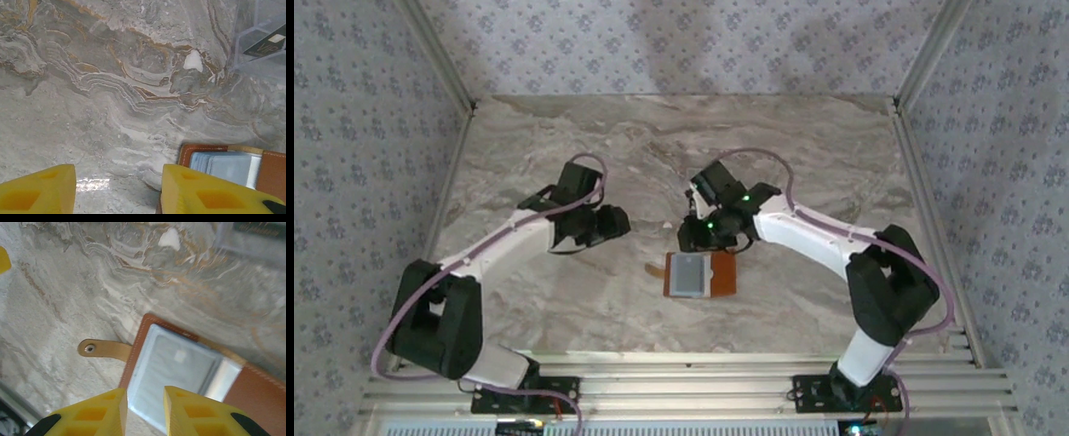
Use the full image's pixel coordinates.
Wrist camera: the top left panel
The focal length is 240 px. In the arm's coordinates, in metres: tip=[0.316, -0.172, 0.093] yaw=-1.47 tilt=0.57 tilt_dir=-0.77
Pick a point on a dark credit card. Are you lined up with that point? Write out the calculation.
Dark credit card: at (274, 42)
Where the gripper would land: (69, 130)
Offset right in the picture ~ 0.158 m
Offset up in the picture ~ 0.061 m
Picture right, in the arm's axes = (cos(yaw), sin(yaw)) = (cos(-1.47), sin(-1.47)) = (0.101, -0.995)
Picture up, in the arm's axes = (-sin(yaw), cos(yaw)) = (0.995, 0.101)
Move = offset right * picture right + offset up * picture up = 0.158 * (0.101, -0.995) + 0.061 * (0.995, 0.101) = (0.077, -0.151) m
Target = tip + move = (0.316, -0.172) + (0.077, -0.151) = (0.393, -0.323) m
Distance to move = sqrt(0.077**2 + (-0.151)**2) = 0.169 m
Lined up (within 0.02 m)? 0.169 >= 0.02, so no
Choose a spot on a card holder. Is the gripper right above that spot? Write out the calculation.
Card holder: at (236, 166)
Where the gripper would land: (69, 130)
Offset right in the picture ~ 0.153 m
Offset up in the picture ~ -0.051 m
Picture right, in the arm's axes = (cos(yaw), sin(yaw)) = (cos(-1.47), sin(-1.47)) = (0.101, -0.995)
Picture up, in the arm's axes = (-sin(yaw), cos(yaw)) = (0.995, 0.101)
Move = offset right * picture right + offset up * picture up = 0.153 * (0.101, -0.995) + (-0.051) * (0.995, 0.101) = (-0.035, -0.157) m
Target = tip + move = (0.316, -0.172) + (-0.035, -0.157) = (0.281, -0.329) m
Distance to move = sqrt((-0.035)**2 + (-0.157)**2) = 0.161 m
Lined up (within 0.02 m)? 0.161 >= 0.02, so no
